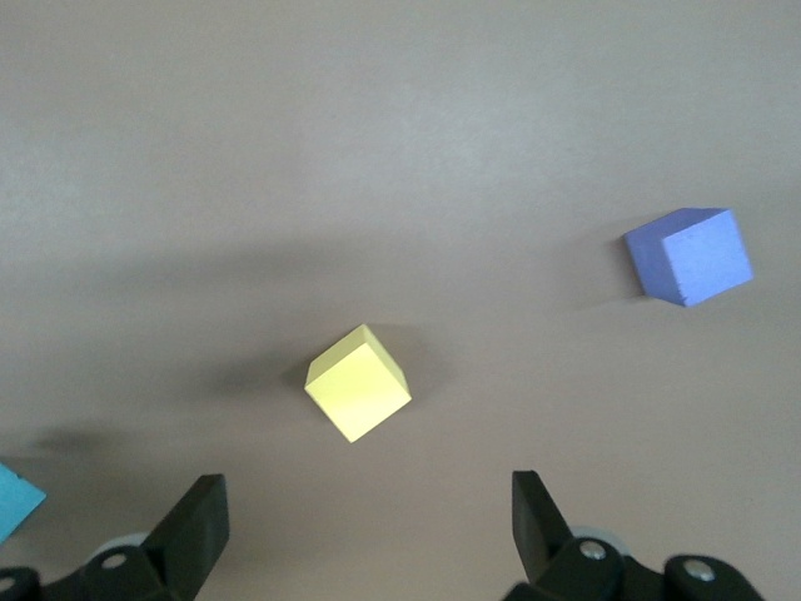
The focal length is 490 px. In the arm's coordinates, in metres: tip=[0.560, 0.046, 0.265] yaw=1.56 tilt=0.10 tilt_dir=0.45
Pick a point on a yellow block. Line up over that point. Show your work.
Yellow block: at (357, 385)
Going straight down, the gripper lands at: (374, 308)
Gap right in the image: about -0.014 m
Gap up in the image: about -0.047 m
Image right, in the arm's axes = (cos(yaw), sin(yaw)) = (cos(1.56), sin(1.56)) = (0.011, 1.000)
Image up, in the arm's axes = (-sin(yaw), cos(yaw)) = (-1.000, 0.011)
Move = gap right * image right + gap up * image up = -0.014 * (0.011, 1.000) + (-0.047) * (-1.000, 0.011) = (0.047, -0.015) m
New position = tip + move = (0.560, 0.046) + (0.047, -0.015) = (0.607, 0.031) m
Length of the move = sqrt(0.047^2 + (-0.015)^2) = 0.049 m
Lined up to begin with (within 0.02 m)? 0.049 >= 0.02, so no
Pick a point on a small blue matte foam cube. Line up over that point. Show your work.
Small blue matte foam cube: at (688, 253)
Going straight down, the gripper lands at: (374, 308)
Gap right in the image: about 0.247 m
Gap up in the image: about 0.050 m
Image right, in the arm's axes = (cos(yaw), sin(yaw)) = (cos(1.56), sin(1.56)) = (0.011, 1.000)
Image up, in the arm's axes = (-sin(yaw), cos(yaw)) = (-1.000, 0.011)
Move = gap right * image right + gap up * image up = 0.247 * (0.011, 1.000) + 0.050 * (-1.000, 0.011) = (-0.047, 0.248) m
New position = tip + move = (0.560, 0.046) + (-0.047, 0.248) = (0.513, 0.294) m
Length of the move = sqrt((-0.047)^2 + 0.248^2) = 0.252 m
Lined up to begin with (within 0.02 m)? 0.252 >= 0.02, so no
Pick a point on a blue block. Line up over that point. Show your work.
Blue block: at (20, 497)
Going straight down, the gripper lands at: (374, 308)
Gap right in the image: about -0.317 m
Gap up in the image: about -0.158 m
Image right, in the arm's axes = (cos(yaw), sin(yaw)) = (cos(1.56), sin(1.56)) = (0.011, 1.000)
Image up, in the arm's axes = (-sin(yaw), cos(yaw)) = (-1.000, 0.011)
Move = gap right * image right + gap up * image up = -0.317 * (0.011, 1.000) + (-0.158) * (-1.000, 0.011) = (0.155, -0.319) m
New position = tip + move = (0.560, 0.046) + (0.155, -0.319) = (0.715, -0.273) m
Length of the move = sqrt(0.155^2 + (-0.319)^2) = 0.355 m
Lined up to begin with (within 0.02 m)? 0.355 >= 0.02, so no
